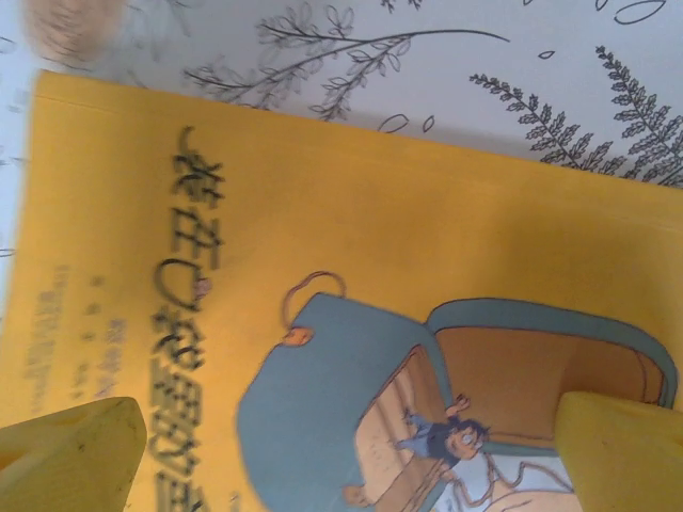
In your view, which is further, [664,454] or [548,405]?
[548,405]

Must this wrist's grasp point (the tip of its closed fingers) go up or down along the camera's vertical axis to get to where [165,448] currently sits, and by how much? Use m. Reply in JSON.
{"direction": "down", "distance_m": 0.020}

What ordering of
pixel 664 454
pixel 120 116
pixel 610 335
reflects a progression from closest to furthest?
pixel 664 454 → pixel 610 335 → pixel 120 116

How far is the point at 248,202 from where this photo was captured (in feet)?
0.359

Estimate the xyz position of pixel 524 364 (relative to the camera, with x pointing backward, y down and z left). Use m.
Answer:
(-0.098, 0.026, -0.042)

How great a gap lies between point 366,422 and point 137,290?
73 millimetres

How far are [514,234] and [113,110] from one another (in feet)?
0.370

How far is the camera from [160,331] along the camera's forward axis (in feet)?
0.384

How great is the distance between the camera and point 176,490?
0.119 m

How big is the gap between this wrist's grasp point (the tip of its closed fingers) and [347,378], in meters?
0.014

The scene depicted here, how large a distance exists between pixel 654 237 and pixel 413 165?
2.20 inches

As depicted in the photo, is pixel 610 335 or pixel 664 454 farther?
pixel 610 335

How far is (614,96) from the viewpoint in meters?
0.095

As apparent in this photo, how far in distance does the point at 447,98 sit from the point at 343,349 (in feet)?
0.224

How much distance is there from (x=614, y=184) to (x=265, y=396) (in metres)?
0.100

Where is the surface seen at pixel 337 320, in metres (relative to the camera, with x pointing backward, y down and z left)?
(-0.106, 0.017, 0.002)

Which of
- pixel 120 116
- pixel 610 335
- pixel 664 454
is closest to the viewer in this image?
pixel 664 454

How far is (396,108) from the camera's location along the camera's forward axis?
0.107 metres

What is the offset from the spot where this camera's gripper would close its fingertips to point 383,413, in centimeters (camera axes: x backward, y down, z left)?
(-1.2, 0.4, -0.9)

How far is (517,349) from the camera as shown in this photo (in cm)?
9.8

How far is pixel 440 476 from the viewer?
4.14 inches

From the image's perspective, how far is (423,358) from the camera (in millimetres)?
103

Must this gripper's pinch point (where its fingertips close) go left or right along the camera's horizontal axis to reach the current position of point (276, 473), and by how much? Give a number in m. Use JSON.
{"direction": "left", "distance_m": 0.020}

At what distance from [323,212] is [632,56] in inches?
3.12

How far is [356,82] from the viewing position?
0.109 meters

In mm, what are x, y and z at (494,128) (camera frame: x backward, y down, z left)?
(-102, -31, -37)
